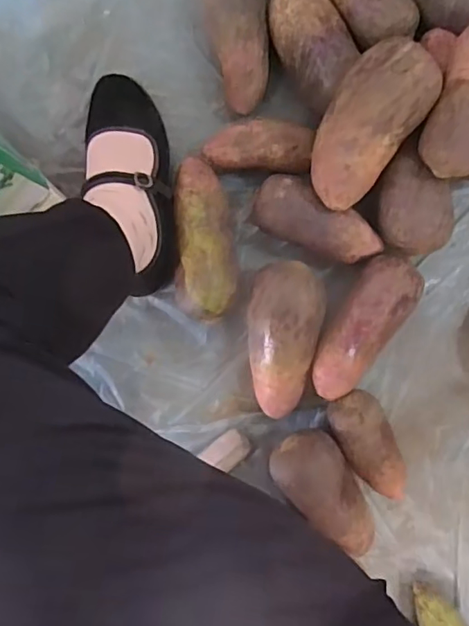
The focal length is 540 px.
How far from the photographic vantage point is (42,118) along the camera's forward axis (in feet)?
2.042

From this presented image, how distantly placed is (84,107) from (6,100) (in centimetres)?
9.7

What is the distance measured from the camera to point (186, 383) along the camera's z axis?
2.121 feet

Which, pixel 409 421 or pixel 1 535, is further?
pixel 409 421

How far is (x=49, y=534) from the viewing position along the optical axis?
287 mm

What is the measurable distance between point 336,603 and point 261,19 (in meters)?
0.546

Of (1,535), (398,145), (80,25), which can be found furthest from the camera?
(80,25)

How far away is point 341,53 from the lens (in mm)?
548

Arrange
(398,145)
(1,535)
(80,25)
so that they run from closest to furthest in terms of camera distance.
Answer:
(1,535) < (398,145) < (80,25)

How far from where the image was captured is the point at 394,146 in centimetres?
52.9

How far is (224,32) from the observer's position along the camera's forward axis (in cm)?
56.1

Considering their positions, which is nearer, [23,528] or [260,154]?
[23,528]

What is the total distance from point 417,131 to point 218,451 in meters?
0.406

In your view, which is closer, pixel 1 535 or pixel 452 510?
pixel 1 535

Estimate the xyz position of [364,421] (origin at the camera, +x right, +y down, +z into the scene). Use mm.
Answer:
(140, 116, 585)

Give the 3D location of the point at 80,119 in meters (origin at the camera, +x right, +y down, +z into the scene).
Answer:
(-0.176, -0.221, 0.608)

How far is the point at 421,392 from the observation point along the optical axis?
653mm

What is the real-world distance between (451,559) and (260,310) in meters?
0.396

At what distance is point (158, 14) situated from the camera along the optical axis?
619 millimetres

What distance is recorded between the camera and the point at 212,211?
57.2 cm

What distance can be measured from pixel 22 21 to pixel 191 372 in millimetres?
445

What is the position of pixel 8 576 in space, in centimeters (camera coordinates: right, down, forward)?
(-11.4, 13.3, 27.7)

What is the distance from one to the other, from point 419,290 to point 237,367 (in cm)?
22.2
